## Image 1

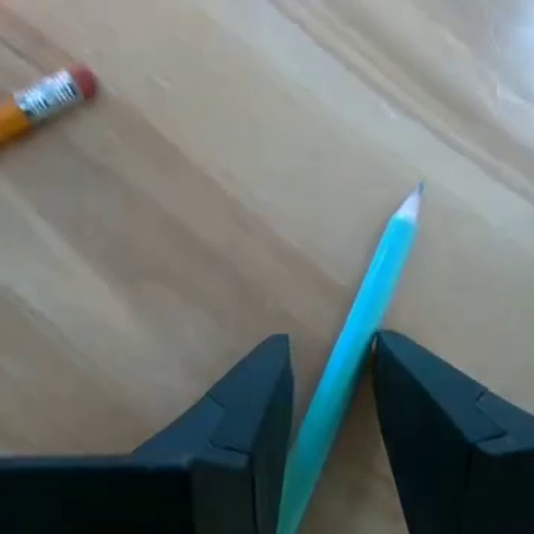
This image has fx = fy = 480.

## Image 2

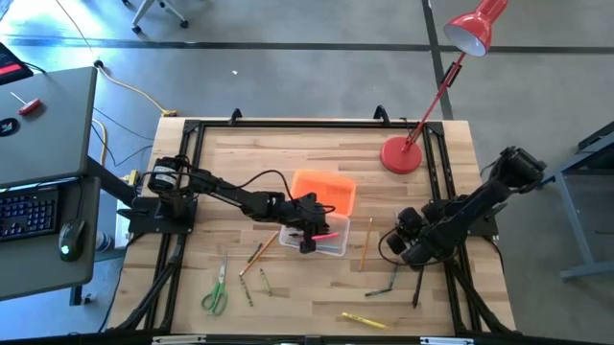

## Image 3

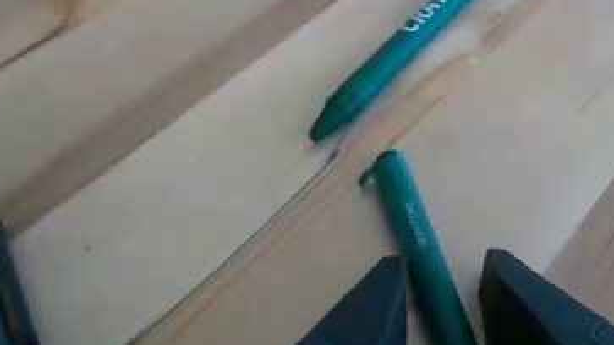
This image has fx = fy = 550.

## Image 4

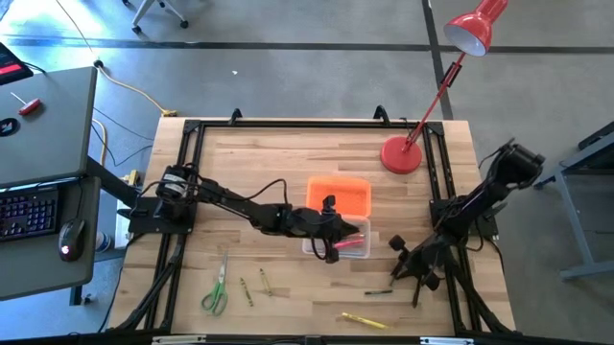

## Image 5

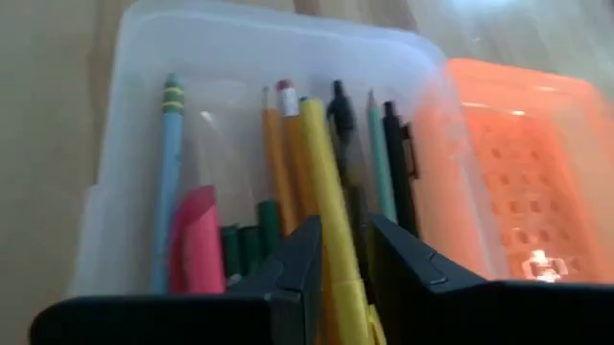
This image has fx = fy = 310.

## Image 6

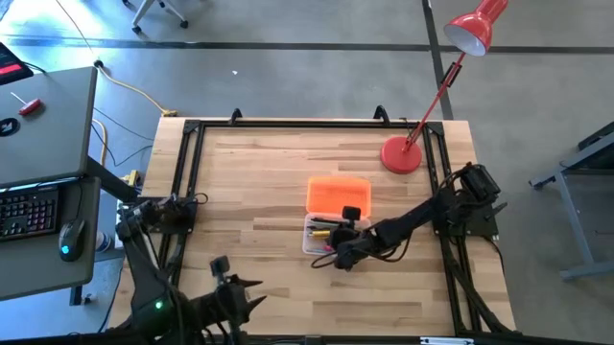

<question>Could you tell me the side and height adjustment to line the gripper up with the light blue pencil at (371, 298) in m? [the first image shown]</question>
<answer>0.007 m right and 0.016 m up</answer>
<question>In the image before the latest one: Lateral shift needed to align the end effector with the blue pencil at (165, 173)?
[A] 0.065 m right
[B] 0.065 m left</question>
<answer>[B]</answer>
